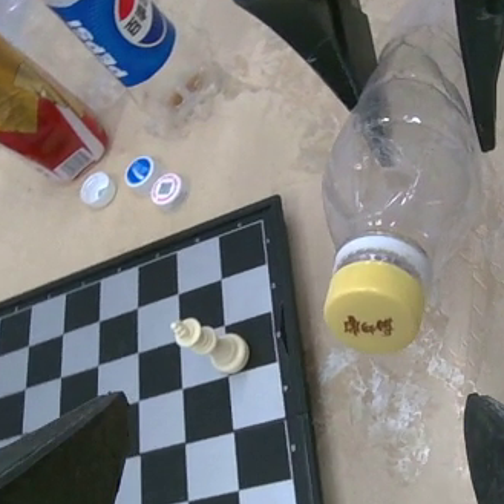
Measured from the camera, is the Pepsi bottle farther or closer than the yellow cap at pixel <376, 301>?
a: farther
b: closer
a: farther
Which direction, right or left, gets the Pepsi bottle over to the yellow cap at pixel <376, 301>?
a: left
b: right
b: right
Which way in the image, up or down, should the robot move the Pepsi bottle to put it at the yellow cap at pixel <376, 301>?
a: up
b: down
b: down
